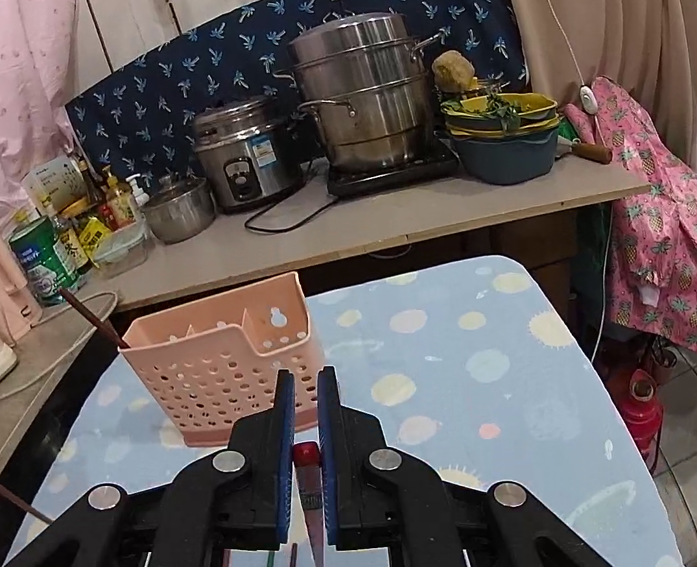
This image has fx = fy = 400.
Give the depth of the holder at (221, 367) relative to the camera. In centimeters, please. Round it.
35 cm
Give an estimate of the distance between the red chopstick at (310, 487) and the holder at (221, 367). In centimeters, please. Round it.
26 cm
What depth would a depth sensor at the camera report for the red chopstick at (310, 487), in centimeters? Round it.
11 cm
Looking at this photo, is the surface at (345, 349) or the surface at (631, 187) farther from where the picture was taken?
the surface at (631, 187)
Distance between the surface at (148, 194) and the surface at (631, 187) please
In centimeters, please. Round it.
140 cm
